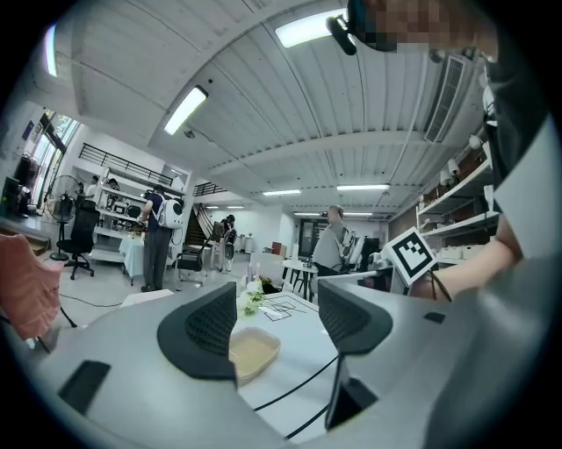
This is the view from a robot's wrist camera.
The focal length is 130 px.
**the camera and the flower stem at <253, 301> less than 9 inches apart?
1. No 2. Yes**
1. No

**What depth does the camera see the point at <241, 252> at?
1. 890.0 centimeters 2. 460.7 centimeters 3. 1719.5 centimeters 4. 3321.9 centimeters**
2. 460.7 centimeters

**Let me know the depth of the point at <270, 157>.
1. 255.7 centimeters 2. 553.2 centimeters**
1. 255.7 centimeters

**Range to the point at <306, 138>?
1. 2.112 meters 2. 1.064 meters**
1. 2.112 meters

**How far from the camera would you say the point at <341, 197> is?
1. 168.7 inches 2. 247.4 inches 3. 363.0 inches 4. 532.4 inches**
1. 168.7 inches

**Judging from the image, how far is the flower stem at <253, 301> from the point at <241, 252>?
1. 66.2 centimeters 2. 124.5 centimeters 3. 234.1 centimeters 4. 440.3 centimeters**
4. 440.3 centimeters

